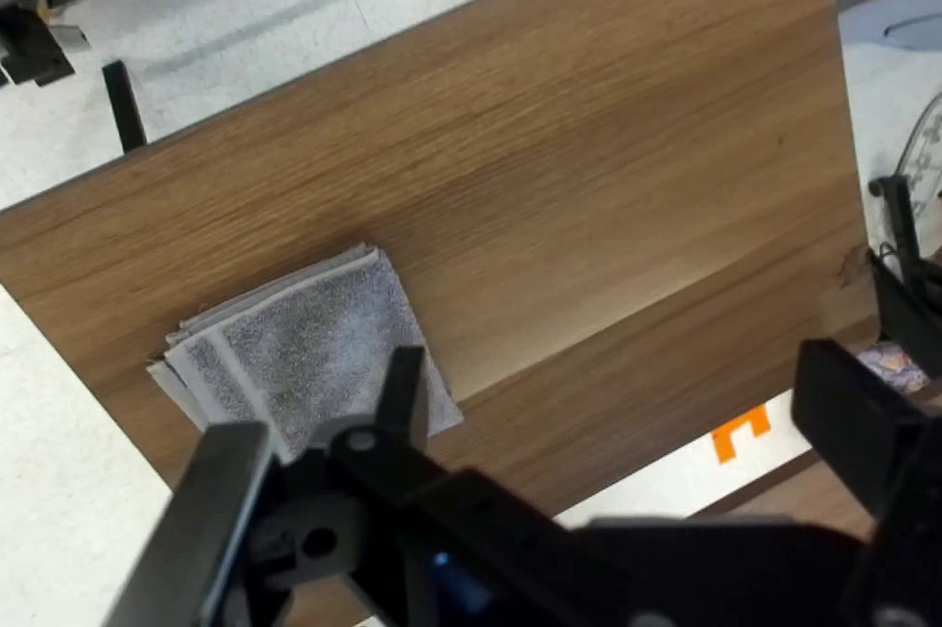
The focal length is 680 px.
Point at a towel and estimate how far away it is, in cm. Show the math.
Location: (312, 344)
Edges: (186, 414), (411, 310)
Apparent size = √((411 − 186)² + (414 − 310)²) = 248 px
Actual size ≈ 18.2 cm
Distance = focal length × actual size / apparent size = 680 × 18.2 / 248 = 49.9 cm
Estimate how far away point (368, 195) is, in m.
0.484
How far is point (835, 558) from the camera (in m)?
0.089
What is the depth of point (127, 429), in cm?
49.8
